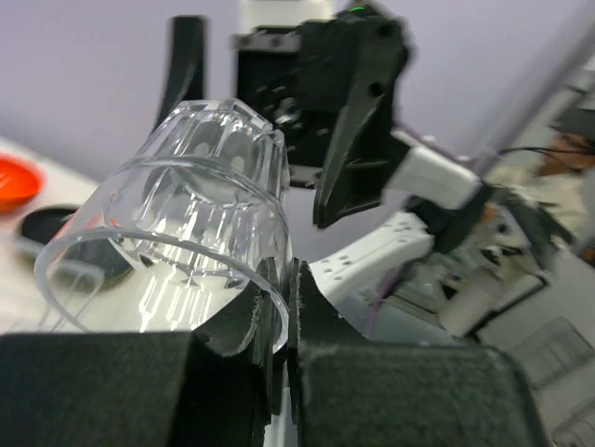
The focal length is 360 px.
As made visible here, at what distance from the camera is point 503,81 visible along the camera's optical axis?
2.130 ft

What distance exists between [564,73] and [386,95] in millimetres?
613

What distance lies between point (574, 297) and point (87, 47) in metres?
3.143

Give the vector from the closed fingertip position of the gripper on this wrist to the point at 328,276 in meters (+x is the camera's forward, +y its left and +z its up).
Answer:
(0.356, -0.043, -0.045)

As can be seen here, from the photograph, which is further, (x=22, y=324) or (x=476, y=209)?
(x=476, y=209)

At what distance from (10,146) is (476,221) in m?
0.825

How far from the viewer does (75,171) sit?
0.741 meters

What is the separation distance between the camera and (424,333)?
0.907m

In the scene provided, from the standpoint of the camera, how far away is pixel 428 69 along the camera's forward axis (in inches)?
25.27

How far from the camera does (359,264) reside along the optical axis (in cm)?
50.5

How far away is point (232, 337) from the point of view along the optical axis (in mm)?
76

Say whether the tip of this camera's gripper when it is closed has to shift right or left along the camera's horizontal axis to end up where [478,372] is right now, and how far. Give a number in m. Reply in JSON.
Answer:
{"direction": "right", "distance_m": 0.024}

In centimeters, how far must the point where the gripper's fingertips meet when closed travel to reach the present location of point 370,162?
8.9

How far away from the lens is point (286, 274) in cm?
12.5

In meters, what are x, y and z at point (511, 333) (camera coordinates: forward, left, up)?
(2.819, -1.637, -0.842)

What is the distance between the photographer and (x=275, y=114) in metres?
0.231

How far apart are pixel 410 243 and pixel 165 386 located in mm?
504

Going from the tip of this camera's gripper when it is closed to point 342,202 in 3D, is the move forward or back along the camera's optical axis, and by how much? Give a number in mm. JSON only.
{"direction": "forward", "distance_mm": 26}

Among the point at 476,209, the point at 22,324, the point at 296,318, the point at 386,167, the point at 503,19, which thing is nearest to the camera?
the point at 296,318

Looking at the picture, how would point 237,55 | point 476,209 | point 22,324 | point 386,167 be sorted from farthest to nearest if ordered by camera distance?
point 476,209, point 22,324, point 237,55, point 386,167

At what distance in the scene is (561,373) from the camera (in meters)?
2.539

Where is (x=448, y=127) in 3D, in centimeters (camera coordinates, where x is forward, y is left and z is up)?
(69.0, -27.8, 19.0)

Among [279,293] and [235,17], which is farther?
[235,17]

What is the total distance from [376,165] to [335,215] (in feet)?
0.184

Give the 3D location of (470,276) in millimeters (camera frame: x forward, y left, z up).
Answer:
(1007, -468, -139)

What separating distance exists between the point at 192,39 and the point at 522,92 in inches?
25.86

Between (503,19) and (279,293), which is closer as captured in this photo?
(279,293)
